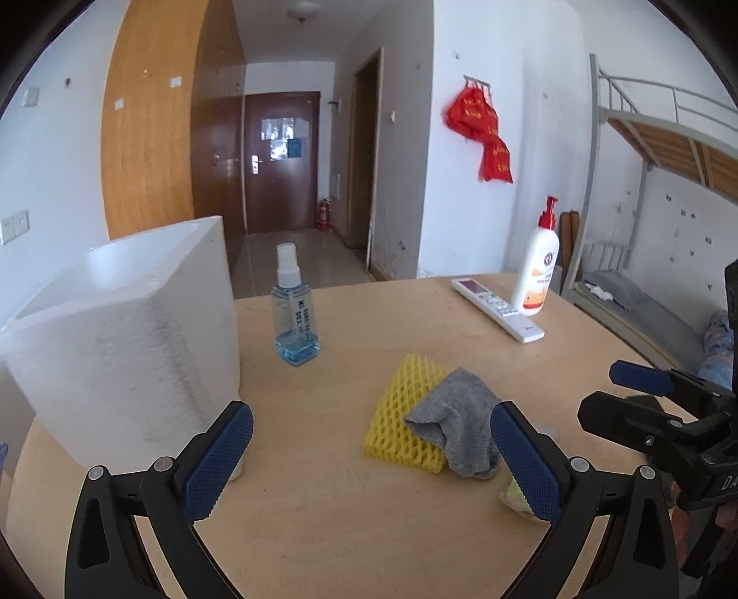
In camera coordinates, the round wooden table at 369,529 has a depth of 16 cm.
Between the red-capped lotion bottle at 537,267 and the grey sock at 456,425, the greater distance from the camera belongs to the red-capped lotion bottle.
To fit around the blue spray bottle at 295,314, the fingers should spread 4 cm.
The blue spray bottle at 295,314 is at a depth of 27 cm.
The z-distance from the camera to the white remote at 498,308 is 39 cm.
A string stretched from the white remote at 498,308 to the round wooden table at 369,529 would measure 34 cm.
